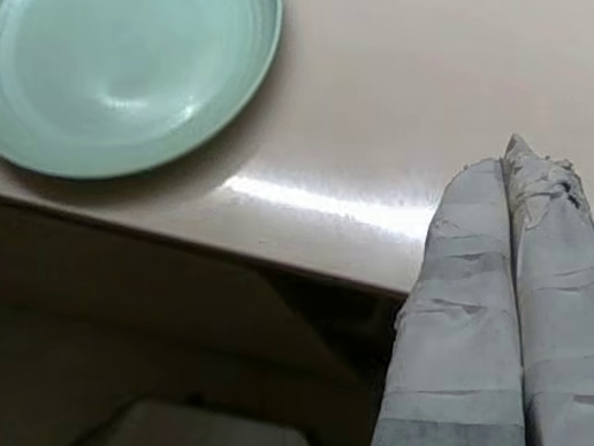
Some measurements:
Camera-wise, the surface at <236, 432> or the dish @ <112, 28>, which is closer?
(A) the surface at <236, 432>
(B) the dish @ <112, 28>
B
What is the Euclidean distance between the dish @ <112, 28> and the surface at <390, 130>?
(A) 44.0 centimetres
(B) 17.7 centimetres
(C) 27.9 centimetres
(D) 69.5 centimetres
B
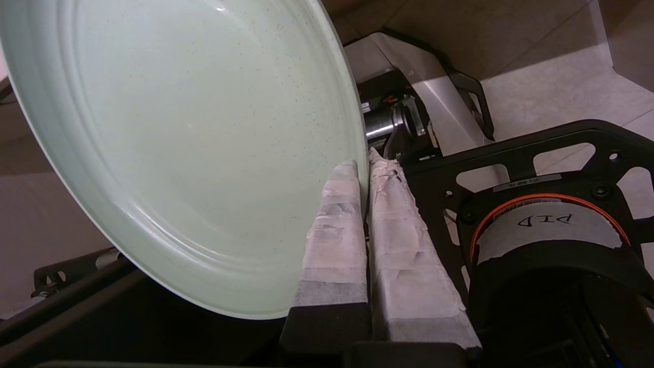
Camera-wise, the tape roll @ <546, 231> or the surface at <525, 181>, which is closer?
(A) the surface at <525, 181>
(B) the tape roll @ <546, 231>
B
What is the Euclidean distance between the surface at <469, 21> and the tape roll @ <546, 231>?
(A) 136.8 centimetres
(B) 212.2 centimetres
(C) 88.2 centimetres
C
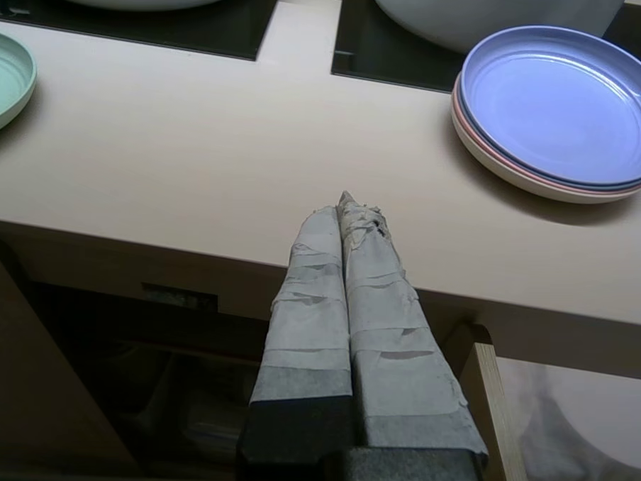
Camera-wise, the surface at <31, 351> or the surface at <517, 217>, which is closer?
(A) the surface at <31, 351>
(B) the surface at <517, 217>
B
What is the Euclidean distance between the surface at <500, 24> and the surface at <166, 10>?
(A) 17.5 centimetres
(B) 37.4 centimetres
(C) 8.2 centimetres
B
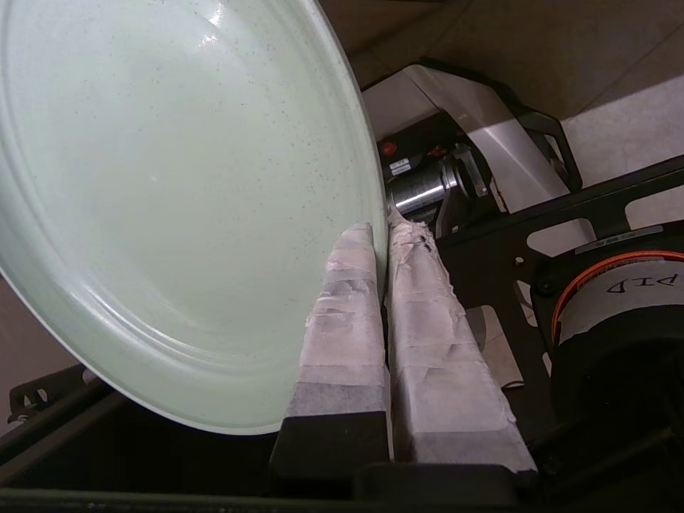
Camera-wise, the surface at <570, 70> or the surface at <526, 301>, which is closer?
(A) the surface at <526, 301>
(B) the surface at <570, 70>
A
What is the Euclidean distance between the surface at <570, 70> and the surface at <675, 96>?
(A) 97.8 centimetres
(B) 20.1 centimetres
(C) 34.0 centimetres
(D) 57.7 centimetres
B
